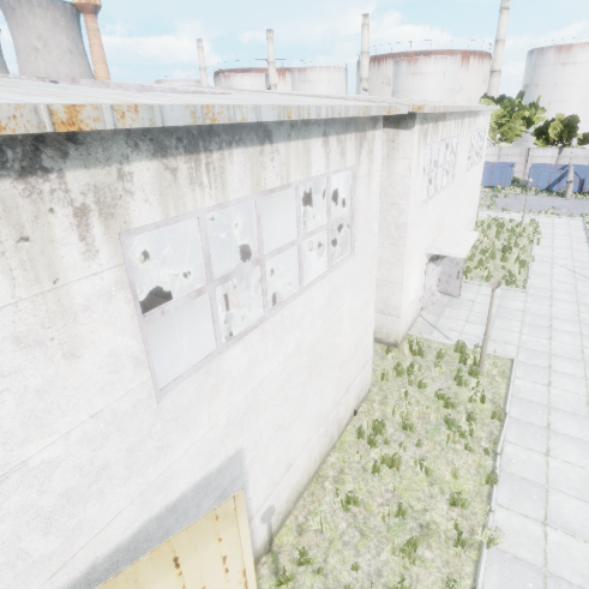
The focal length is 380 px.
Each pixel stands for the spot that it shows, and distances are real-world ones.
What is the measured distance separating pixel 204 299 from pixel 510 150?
44.4 meters

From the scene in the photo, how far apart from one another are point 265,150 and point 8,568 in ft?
17.0

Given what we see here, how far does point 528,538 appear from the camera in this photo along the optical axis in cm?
778

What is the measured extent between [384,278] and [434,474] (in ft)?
20.5

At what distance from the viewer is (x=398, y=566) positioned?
24.4ft

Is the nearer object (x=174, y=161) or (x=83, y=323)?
(x=83, y=323)

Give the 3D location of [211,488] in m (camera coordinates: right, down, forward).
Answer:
(-1.21, 2.87, 5.95)

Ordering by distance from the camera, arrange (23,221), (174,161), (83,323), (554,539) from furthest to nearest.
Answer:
(554,539)
(174,161)
(83,323)
(23,221)

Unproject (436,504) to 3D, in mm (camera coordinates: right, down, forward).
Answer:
(3153, 4618, 8563)

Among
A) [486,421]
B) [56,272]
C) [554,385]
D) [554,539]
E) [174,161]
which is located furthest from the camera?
[554,385]

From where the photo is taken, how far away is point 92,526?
4286 mm

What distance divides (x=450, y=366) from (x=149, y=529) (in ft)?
34.8

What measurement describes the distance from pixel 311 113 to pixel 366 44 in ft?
277

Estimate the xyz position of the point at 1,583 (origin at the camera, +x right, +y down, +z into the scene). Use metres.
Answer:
(-2.52, 2.49, 3.61)

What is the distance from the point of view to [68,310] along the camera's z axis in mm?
3547

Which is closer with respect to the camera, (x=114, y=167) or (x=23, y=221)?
(x=23, y=221)

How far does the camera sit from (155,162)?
3.93 meters

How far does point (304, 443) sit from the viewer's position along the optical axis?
8.49m

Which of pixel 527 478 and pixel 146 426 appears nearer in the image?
pixel 146 426

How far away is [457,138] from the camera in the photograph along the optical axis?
16.2 meters

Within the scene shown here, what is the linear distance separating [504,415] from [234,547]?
887 cm

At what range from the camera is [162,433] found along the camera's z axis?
485 cm

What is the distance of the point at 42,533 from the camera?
12.6ft
